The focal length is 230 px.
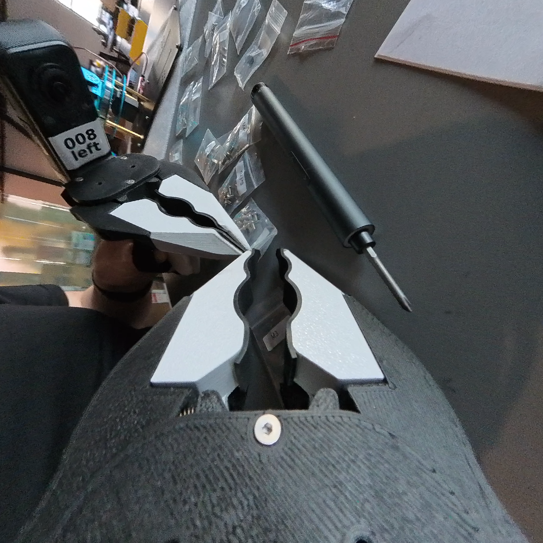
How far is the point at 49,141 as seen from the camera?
0.156 meters

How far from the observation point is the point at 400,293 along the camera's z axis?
93 mm

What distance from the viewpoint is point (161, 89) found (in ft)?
1.292

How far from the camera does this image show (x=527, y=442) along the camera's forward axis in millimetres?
71

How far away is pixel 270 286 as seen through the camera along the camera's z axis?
0.531 feet

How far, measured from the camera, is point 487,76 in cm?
8.7

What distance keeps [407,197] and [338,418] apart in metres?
0.097

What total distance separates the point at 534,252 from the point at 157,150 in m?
0.474

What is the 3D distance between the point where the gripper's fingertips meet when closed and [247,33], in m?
0.227

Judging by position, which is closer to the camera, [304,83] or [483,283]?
[483,283]

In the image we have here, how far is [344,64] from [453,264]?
0.437 feet

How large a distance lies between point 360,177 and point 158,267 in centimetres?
17.6

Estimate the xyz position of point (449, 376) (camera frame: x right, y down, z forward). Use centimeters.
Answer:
(6.7, 4.0, 8.6)

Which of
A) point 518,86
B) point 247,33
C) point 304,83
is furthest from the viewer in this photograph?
point 247,33

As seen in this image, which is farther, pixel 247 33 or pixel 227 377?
pixel 247 33

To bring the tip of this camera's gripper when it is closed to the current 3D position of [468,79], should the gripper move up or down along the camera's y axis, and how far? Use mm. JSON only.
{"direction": "up", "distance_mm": 64}

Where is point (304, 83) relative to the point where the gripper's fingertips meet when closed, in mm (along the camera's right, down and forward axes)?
(25, -117, 5)

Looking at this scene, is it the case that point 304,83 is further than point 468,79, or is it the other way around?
point 304,83

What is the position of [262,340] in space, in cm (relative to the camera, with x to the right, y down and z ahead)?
(-0.7, 4.9, 16.1)

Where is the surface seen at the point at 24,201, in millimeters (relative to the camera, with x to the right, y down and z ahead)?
(-3276, -929, 3025)

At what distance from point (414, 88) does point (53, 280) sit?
11.038 ft

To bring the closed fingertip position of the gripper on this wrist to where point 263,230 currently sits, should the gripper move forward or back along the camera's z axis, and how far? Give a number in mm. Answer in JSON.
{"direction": "forward", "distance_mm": 20}

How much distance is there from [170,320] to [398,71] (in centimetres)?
15.6

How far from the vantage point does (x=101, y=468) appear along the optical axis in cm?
4.8

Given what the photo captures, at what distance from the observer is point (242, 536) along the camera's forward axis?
0.037 m

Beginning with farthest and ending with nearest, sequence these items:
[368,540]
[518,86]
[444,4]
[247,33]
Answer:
[247,33], [444,4], [518,86], [368,540]

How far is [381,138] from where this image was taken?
115mm
